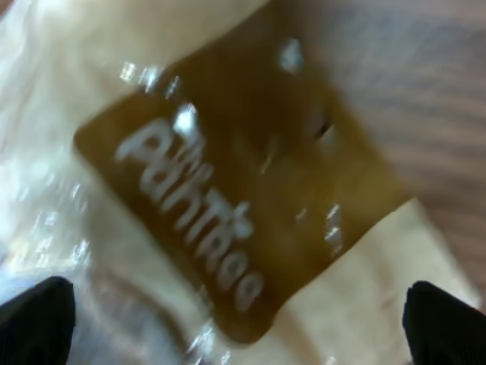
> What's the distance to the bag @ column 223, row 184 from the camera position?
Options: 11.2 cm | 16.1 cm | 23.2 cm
11.2 cm
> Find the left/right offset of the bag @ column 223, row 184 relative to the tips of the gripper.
0.5 cm to the left
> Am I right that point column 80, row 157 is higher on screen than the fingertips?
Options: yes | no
yes
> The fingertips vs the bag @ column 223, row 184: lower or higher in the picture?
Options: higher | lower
lower
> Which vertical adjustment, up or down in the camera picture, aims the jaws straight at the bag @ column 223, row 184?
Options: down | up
up
